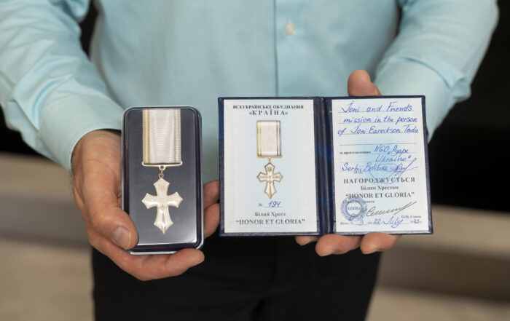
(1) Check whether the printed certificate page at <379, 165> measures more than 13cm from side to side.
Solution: no
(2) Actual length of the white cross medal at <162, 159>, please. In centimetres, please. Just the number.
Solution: 9.7
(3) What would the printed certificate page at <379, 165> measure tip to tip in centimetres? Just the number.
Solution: 10.6
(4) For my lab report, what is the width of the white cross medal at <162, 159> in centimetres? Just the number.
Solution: 2.9
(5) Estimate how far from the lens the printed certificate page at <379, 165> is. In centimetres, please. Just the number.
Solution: 58.3
